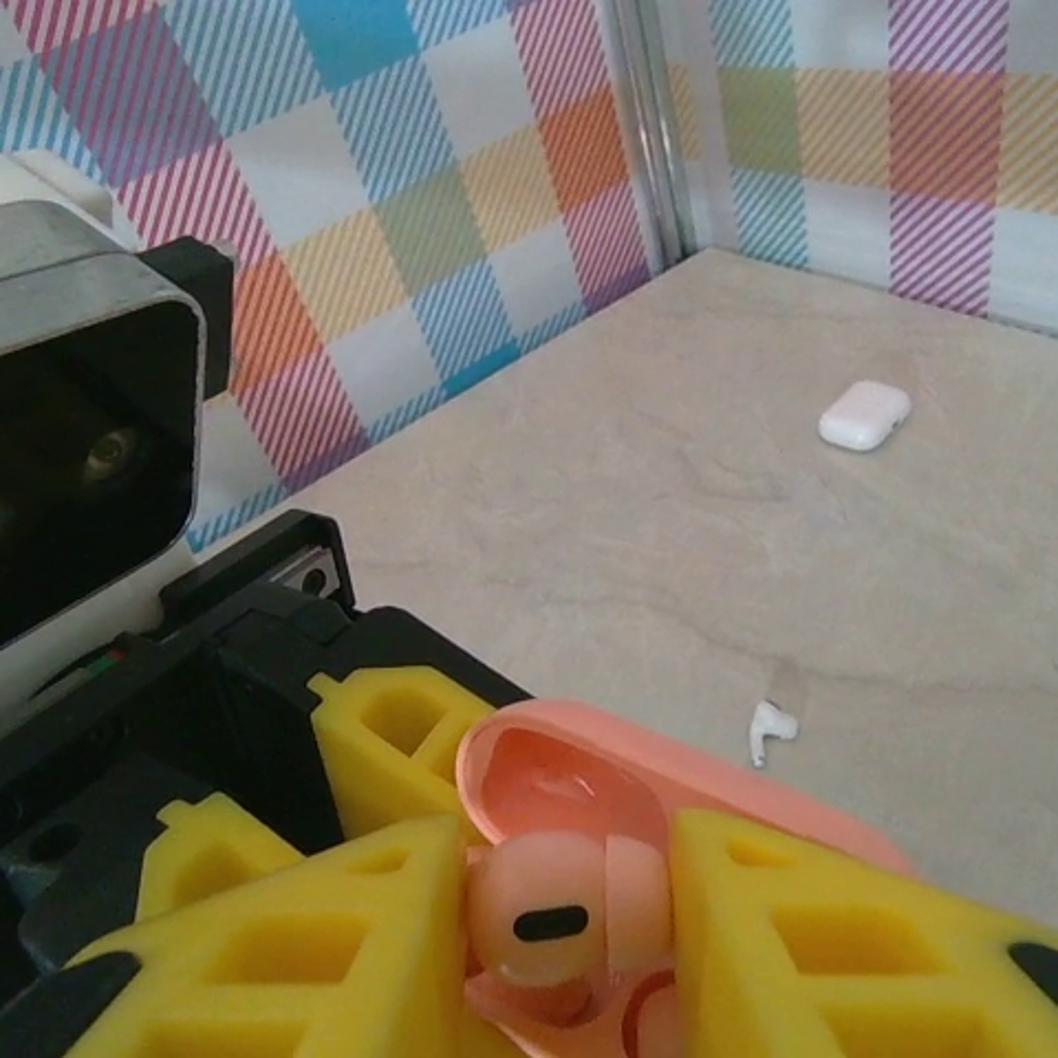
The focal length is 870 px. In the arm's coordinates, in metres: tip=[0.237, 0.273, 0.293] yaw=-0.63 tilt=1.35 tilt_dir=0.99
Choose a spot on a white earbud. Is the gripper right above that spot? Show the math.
White earbud: pixel (768, 721)
Spot straight below the gripper: (567, 858)
Error right in the picture ≈ 0.038 m
Error up in the picture ≈ 0.218 m
Picture right, in the arm's axes = (cos(yaw), sin(yaw)) = (cos(-0.63), sin(-0.63)) = (0.808, -0.589)
Picture up, in the arm's axes = (-sin(yaw), cos(yaw)) = (0.589, 0.808)
Move = error right × picture right + error up × picture up = 0.038 × (0.808, -0.589) + 0.218 × (0.589, 0.808) = (0.159, 0.154) m
Goal = tip + move = (0.237, 0.273) + (0.159, 0.154) = (0.396, 0.427) m
Length of the move = √(0.159² + 0.154²) = 0.221 m
Lined up (within 0.02 m)? 0.221 ≥ 0.02, so no
